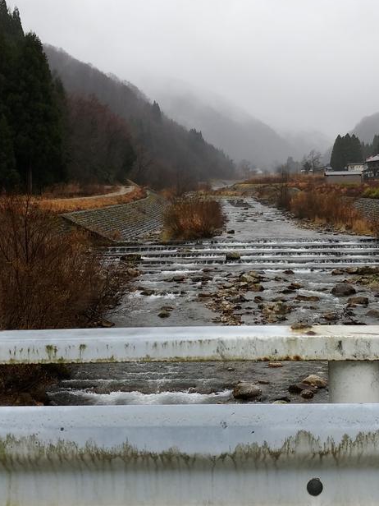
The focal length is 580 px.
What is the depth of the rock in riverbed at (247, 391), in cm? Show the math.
Edges: (232, 391), (262, 393)
True size ≈ 33.0 cm
Apparent size = √((262 - 232)² + (393 - 391)²) = 30 px
Distance from the camera = focal length × true size / apparent size = 580 × 33.0 / 30 = 638.0 cm
